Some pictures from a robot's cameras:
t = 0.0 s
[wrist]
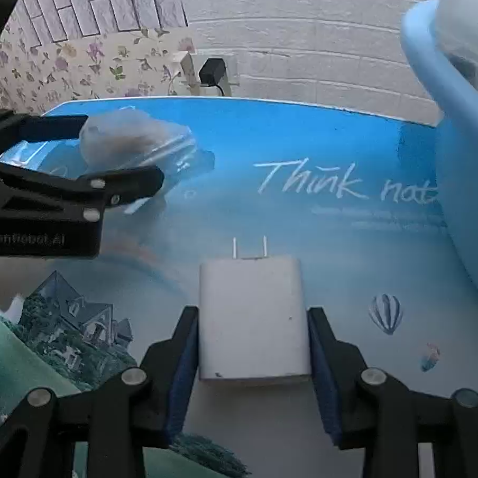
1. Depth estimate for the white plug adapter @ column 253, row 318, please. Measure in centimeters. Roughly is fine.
11
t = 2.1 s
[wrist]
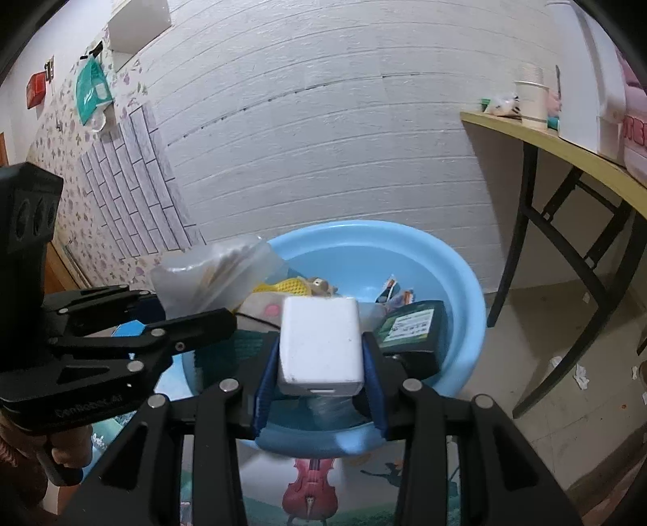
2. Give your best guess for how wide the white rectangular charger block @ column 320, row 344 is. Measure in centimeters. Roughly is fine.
4
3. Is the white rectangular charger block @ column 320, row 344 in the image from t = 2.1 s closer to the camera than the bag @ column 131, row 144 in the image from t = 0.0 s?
yes
